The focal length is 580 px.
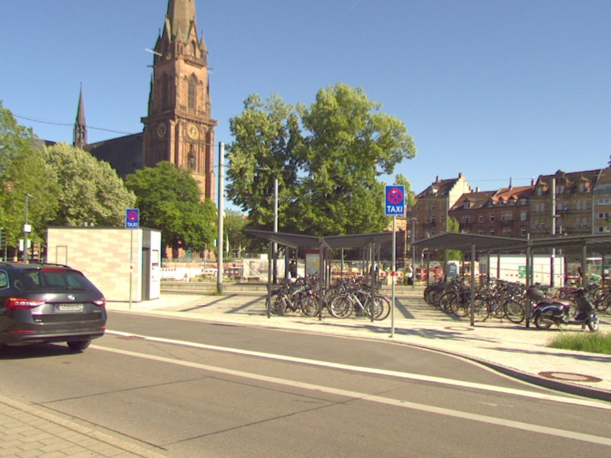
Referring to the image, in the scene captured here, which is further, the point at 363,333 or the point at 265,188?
the point at 265,188

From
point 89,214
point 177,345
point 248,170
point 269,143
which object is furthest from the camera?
point 89,214

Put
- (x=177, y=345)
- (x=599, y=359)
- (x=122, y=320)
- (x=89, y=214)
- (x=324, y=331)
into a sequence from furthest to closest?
(x=89, y=214)
(x=122, y=320)
(x=324, y=331)
(x=177, y=345)
(x=599, y=359)

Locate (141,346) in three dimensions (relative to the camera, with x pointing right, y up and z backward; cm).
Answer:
(-316, -219, -1091)

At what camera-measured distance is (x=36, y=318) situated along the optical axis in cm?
846

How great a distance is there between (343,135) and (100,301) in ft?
164

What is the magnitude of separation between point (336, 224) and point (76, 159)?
36.8 metres

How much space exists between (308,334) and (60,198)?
205ft

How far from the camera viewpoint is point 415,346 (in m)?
11.1

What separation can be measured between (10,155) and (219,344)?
57.9 meters

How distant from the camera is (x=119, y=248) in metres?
21.8

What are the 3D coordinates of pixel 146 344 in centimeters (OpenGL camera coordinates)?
(-318, -224, -1127)

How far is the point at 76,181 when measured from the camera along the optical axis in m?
70.4

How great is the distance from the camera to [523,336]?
14.5m

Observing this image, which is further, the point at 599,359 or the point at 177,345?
the point at 177,345

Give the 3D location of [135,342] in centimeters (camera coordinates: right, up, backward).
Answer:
(-349, -226, -1164)

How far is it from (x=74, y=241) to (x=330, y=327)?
12248mm

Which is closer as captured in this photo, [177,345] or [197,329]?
[177,345]

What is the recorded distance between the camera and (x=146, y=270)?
23.2 meters

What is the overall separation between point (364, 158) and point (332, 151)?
4458 mm

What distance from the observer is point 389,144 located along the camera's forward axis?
198ft

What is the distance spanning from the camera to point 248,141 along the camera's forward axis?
63.7 m

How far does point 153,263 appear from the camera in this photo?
23887mm
